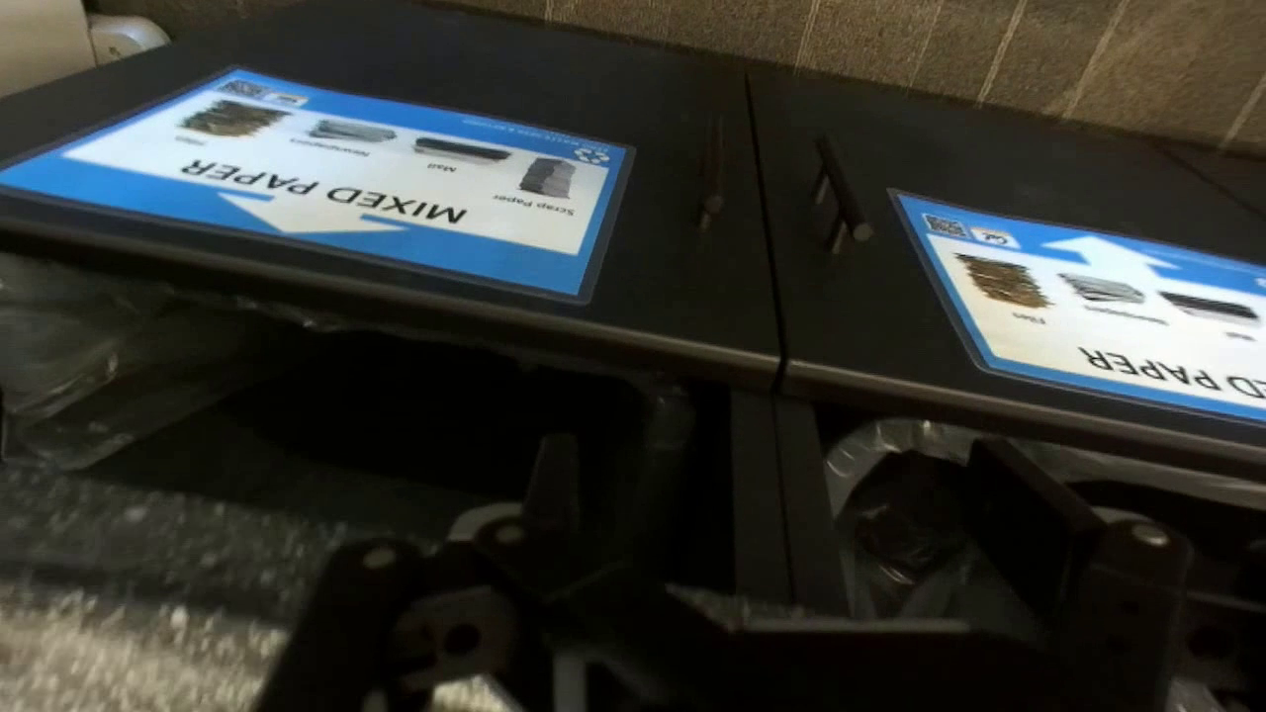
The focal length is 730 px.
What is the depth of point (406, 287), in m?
0.33
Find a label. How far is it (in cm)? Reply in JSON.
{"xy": [419, 186], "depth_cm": 41.1}
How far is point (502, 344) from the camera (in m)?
0.34
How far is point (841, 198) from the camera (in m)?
0.43
